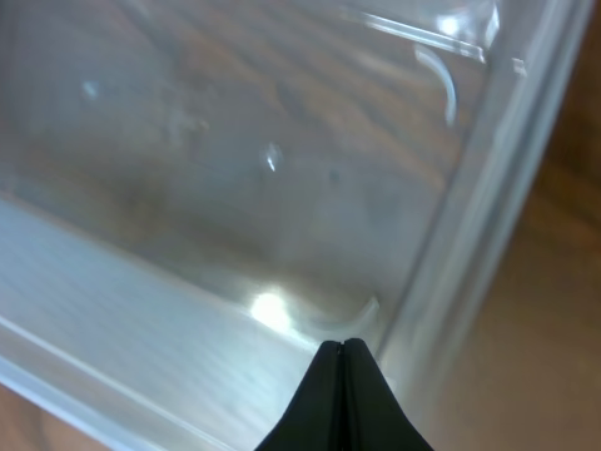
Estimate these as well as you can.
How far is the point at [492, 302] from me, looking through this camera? The depth is 17.7 cm.
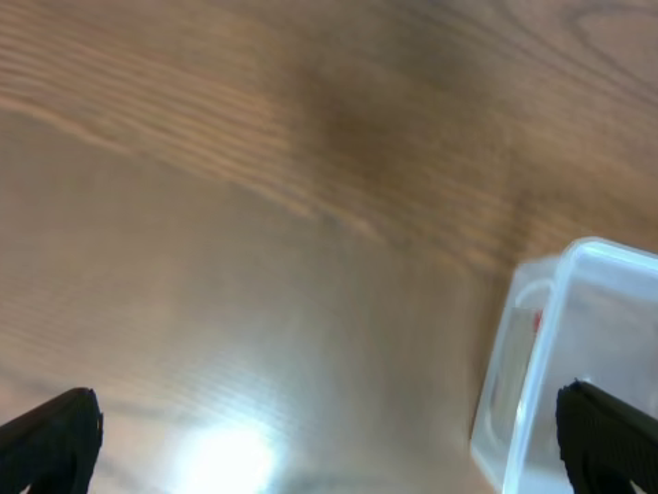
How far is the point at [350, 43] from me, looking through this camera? The depth is 37.8 cm.
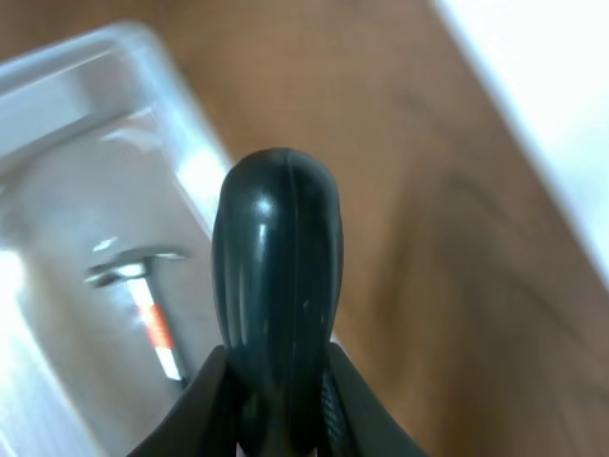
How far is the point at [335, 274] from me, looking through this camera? The depth is 7.8 cm.
